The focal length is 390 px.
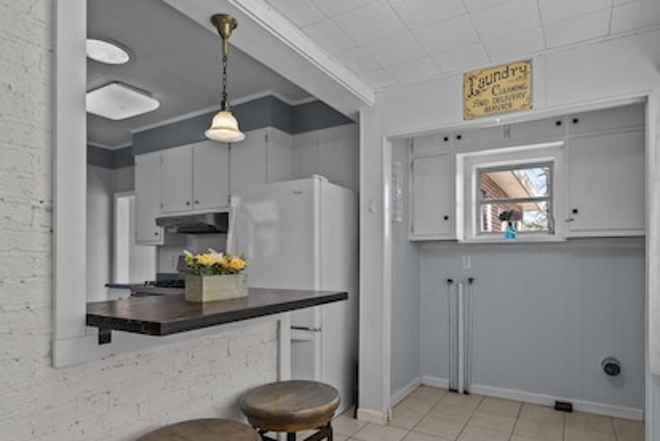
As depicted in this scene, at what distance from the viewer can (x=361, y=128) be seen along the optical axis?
319cm

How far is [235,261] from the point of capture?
161cm

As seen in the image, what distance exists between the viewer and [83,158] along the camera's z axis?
136cm

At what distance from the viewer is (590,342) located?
9.52 feet

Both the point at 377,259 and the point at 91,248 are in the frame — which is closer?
the point at 377,259

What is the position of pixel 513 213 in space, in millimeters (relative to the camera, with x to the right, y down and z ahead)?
(1620, -52, 3323)

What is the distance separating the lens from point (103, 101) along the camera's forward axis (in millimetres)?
3821

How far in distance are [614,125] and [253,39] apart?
8.48 feet

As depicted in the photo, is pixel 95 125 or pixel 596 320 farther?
pixel 95 125

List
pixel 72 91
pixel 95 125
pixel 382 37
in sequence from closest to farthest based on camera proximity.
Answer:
1. pixel 72 91
2. pixel 382 37
3. pixel 95 125

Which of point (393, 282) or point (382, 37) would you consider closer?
point (382, 37)

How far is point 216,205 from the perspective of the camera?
4.03 metres

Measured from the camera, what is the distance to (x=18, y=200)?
1220mm

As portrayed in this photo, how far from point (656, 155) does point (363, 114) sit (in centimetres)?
195

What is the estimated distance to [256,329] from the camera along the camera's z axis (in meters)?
1.92

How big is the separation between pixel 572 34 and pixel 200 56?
8.30 feet

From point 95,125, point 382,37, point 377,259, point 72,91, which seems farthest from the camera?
point 95,125

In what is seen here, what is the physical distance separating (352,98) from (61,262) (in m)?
2.29

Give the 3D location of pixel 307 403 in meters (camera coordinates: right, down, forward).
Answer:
(-0.09, 0.79, 1.62)

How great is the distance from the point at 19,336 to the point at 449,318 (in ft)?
10.4

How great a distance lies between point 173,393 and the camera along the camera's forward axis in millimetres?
1541

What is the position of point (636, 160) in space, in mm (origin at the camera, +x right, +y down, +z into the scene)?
(2212, -422, 2704)

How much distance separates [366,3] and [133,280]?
446 centimetres
